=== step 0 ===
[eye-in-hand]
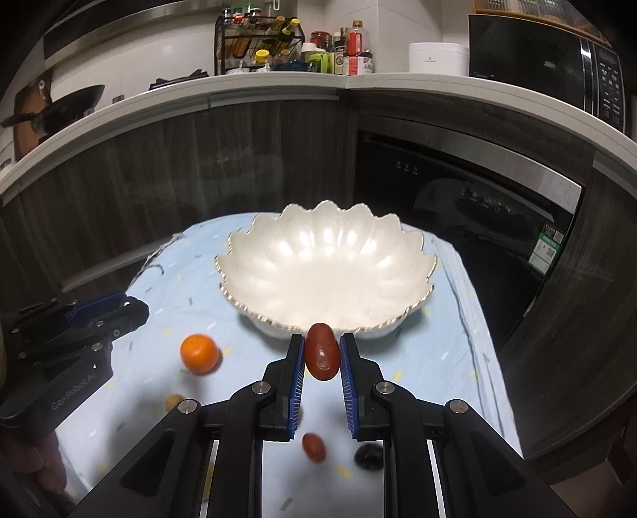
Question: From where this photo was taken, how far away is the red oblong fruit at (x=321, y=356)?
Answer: Depth: 10.5 cm.

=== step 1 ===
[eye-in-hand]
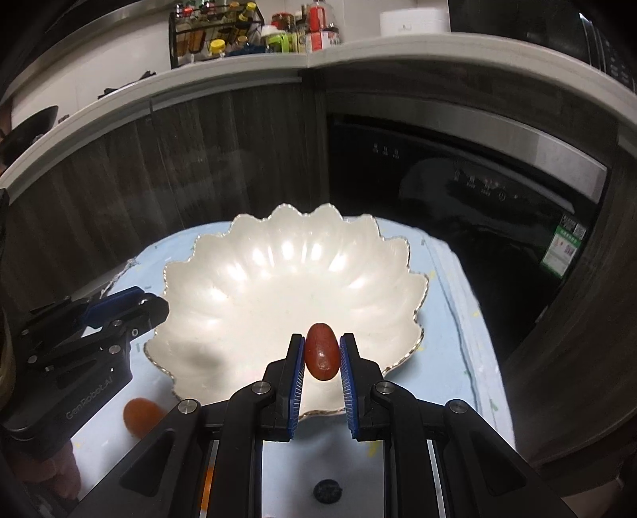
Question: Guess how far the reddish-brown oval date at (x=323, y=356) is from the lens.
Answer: That's 10.8 cm.

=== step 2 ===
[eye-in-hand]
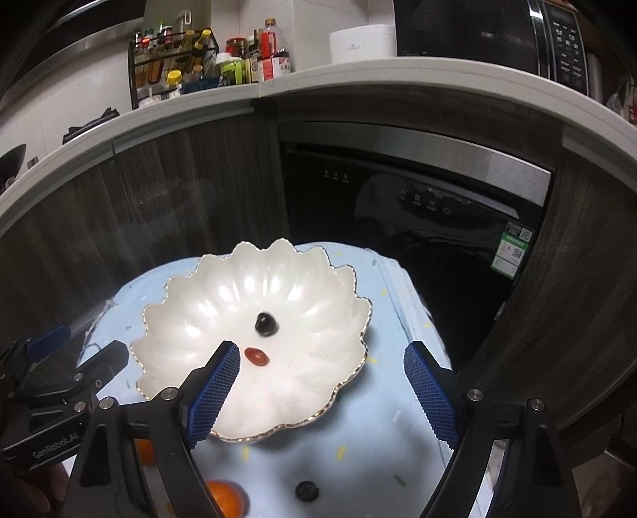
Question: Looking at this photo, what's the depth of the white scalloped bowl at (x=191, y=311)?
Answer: Close to 32.1 cm.

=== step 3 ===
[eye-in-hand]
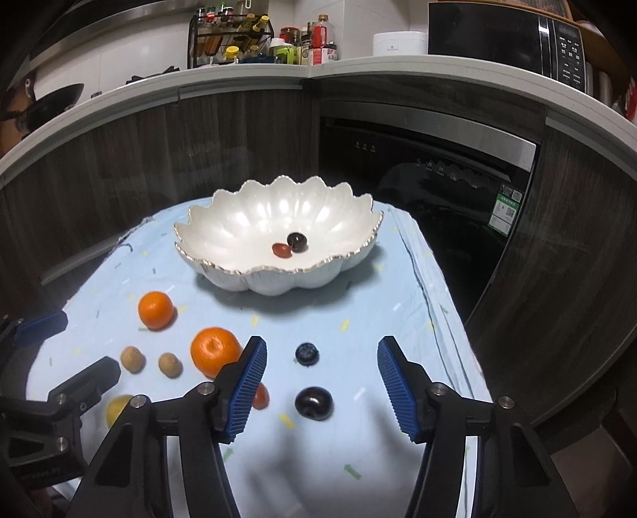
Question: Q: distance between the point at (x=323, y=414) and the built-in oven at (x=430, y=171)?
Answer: Roughly 46.5 cm.

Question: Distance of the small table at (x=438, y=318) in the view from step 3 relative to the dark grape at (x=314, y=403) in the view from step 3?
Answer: Around 16.9 cm.

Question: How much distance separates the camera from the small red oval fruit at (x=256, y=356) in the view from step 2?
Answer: Roughly 26.6 cm from the viewpoint.

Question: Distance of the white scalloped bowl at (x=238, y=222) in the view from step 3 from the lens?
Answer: Close to 40.0 cm.

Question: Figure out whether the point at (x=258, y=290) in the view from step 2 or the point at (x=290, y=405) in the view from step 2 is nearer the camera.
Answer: Going with the point at (x=290, y=405) in the view from step 2.

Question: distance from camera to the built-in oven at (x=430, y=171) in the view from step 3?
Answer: 43.0 cm, roughly.

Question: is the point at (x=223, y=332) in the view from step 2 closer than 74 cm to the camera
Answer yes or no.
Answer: yes

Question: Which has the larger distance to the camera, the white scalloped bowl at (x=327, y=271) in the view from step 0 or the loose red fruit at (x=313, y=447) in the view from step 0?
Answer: Looks like the white scalloped bowl.

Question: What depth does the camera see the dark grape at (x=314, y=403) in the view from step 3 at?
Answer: Close to 16.7 cm.

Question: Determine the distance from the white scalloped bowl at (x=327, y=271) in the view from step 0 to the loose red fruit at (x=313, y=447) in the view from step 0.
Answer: ~25.4 cm

